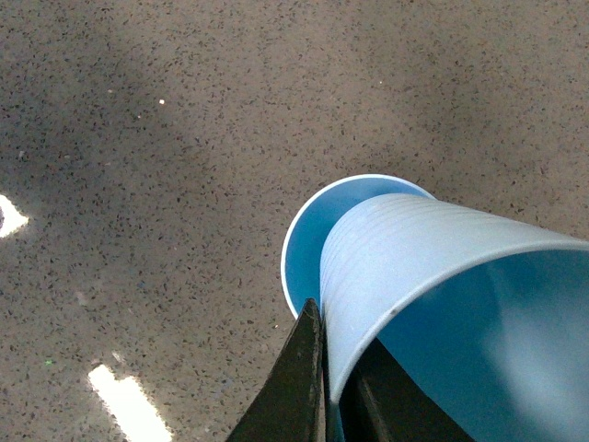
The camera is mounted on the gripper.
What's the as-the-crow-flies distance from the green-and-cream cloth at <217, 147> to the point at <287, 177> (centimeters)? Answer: I can't see the green-and-cream cloth here.
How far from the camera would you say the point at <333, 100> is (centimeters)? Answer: The camera sees the point at <333, 100> at a depth of 24.3 cm.
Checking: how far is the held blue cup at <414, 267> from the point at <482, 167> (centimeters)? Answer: distance from the held blue cup at <414, 267> to the point at <482, 167> is roughly 20.6 cm
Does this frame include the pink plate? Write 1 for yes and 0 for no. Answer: 0
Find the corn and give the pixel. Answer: No corn in view, so I can't say.
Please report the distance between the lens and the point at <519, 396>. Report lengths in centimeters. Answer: From the viewpoint of this photo, the point at <519, 396> is 11.6 cm away.
